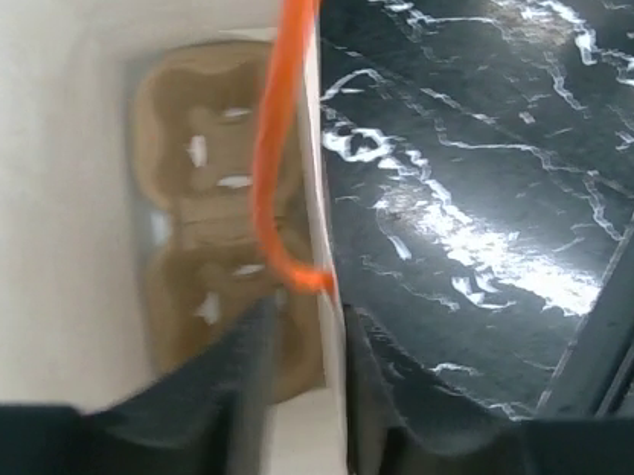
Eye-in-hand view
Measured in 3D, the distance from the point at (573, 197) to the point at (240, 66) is nine inches.
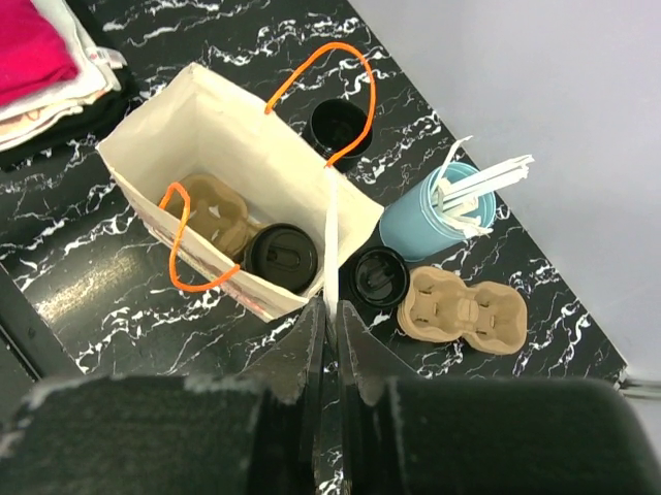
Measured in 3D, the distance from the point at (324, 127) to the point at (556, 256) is nineteen inches.
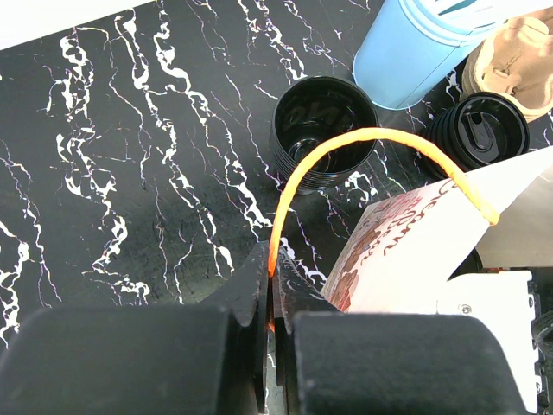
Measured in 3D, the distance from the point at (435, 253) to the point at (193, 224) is twelve inches.
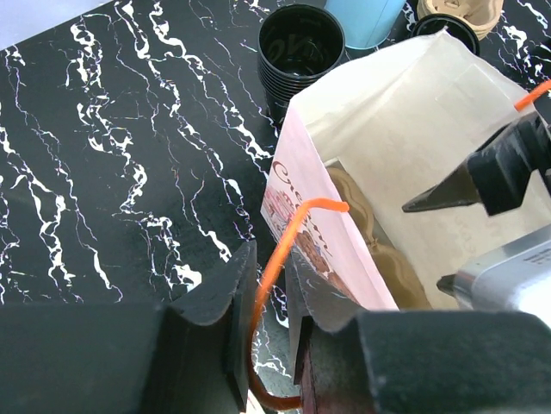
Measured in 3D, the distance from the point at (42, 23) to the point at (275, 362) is twenty-two inches.
